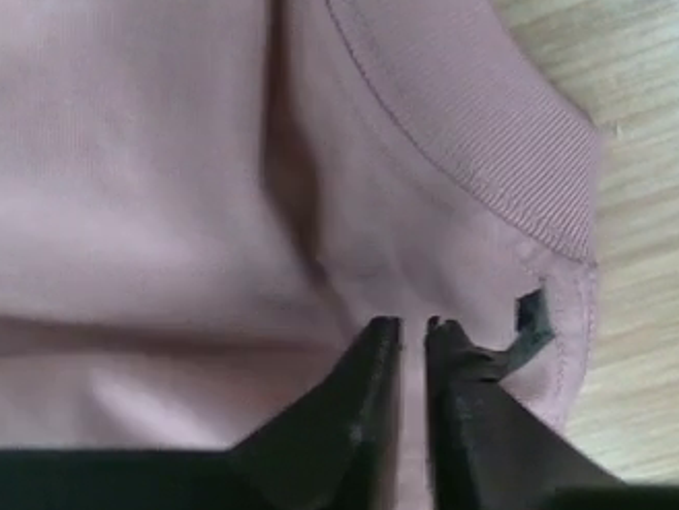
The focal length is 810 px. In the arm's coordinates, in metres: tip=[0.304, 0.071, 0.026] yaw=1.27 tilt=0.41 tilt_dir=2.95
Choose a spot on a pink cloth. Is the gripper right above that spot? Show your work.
Pink cloth: at (149, 93)
Going straight down, the gripper lands at: (415, 302)
Error right in the image: about -0.048 m
Error up in the image: about 0.043 m
Image right, in the arm's axes = (cos(yaw), sin(yaw)) = (cos(1.27), sin(1.27)) = (0.296, 0.955)
Image up, in the arm's axes = (-sin(yaw), cos(yaw)) = (-0.955, 0.296)
Move = error right * image right + error up * image up = -0.048 * (0.296, 0.955) + 0.043 * (-0.955, 0.296) = (-0.055, -0.033) m
Goal = tip + move = (0.304, 0.071) + (-0.055, -0.033) = (0.249, 0.038) m
Distance to move = sqrt((-0.055)^2 + (-0.033)^2) = 0.064 m
Lined up (within 0.02 m)? 0.064 >= 0.02, so no
